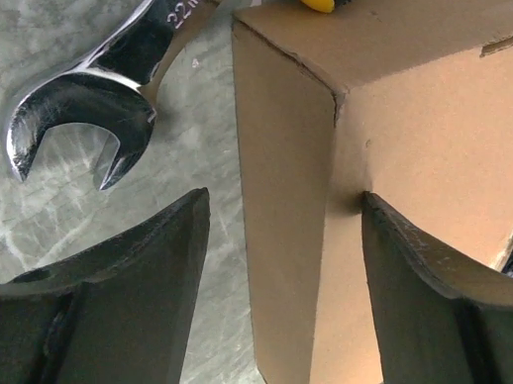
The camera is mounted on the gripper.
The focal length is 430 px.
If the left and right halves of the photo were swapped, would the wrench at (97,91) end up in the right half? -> Yes
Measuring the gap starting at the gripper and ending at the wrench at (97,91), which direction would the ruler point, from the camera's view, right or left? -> Left
